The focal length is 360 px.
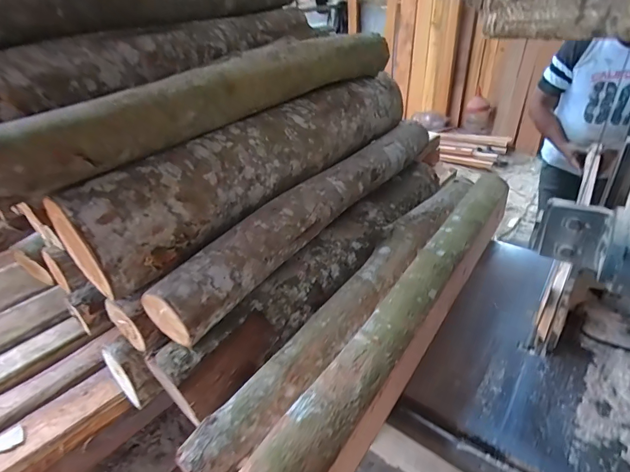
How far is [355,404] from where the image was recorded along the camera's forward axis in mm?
570

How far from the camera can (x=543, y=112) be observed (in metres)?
1.538

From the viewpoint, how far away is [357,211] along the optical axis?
1105mm

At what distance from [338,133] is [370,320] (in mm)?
577

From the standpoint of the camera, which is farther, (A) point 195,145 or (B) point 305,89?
(B) point 305,89

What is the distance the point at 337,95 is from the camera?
3.512 ft

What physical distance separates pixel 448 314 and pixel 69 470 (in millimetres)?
979

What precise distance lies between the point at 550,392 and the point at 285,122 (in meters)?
0.847

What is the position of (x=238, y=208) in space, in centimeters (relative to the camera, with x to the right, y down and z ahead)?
(-18.6, -6.6, 87.6)

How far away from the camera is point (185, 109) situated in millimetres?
735

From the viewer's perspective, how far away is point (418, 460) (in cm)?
94.0

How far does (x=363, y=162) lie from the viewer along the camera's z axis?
105.7 cm

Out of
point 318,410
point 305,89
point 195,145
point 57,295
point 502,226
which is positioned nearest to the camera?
point 318,410

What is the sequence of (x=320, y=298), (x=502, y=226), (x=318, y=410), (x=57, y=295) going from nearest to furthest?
(x=318, y=410) → (x=320, y=298) → (x=57, y=295) → (x=502, y=226)

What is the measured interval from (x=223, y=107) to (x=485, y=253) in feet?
2.900

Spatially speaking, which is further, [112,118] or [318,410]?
[112,118]

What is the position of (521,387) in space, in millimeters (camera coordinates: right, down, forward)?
(421, 308, 716)

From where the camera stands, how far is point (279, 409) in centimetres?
59.7

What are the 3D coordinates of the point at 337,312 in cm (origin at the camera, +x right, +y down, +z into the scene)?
(4.8, 16.3, 75.8)

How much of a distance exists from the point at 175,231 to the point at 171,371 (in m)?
0.276

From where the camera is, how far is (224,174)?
2.602ft

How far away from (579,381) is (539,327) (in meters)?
0.124
